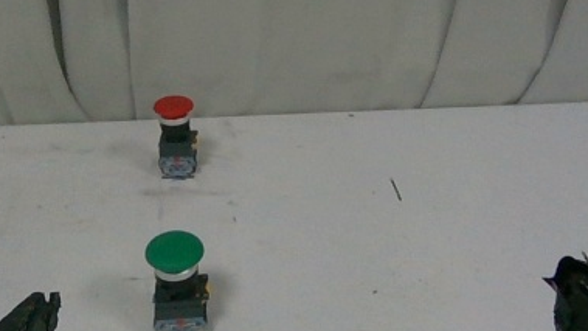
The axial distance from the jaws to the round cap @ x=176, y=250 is 24.1 cm.
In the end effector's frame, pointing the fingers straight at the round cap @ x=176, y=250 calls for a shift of 4.4 cm left and 18.4 cm down.
